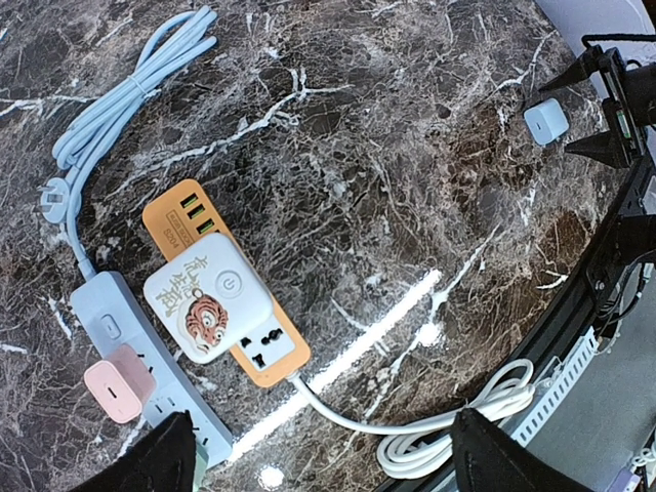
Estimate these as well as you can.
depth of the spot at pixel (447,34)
~12.4 in
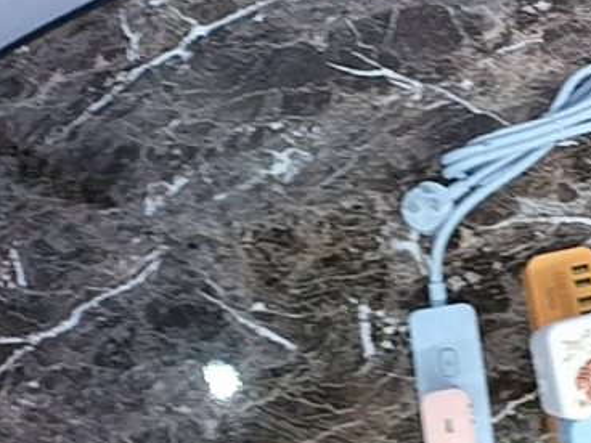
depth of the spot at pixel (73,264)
~17.9 in
